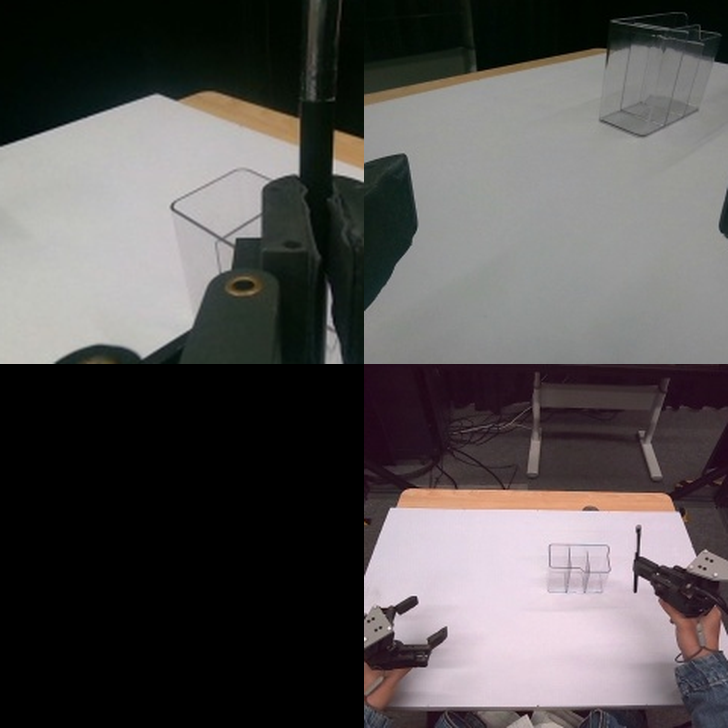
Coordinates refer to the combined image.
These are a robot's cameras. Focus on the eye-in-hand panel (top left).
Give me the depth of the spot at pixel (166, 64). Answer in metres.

It's 1.170 m away.

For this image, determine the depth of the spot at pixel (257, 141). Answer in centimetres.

I'd estimate 56.2 cm.

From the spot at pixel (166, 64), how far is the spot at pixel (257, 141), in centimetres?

Around 66.8 cm, point to point.

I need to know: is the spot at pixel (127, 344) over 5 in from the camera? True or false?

true

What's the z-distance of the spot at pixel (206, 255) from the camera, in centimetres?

About 25.8 cm from the camera.

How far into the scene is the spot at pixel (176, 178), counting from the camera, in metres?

Maybe 0.507 m.

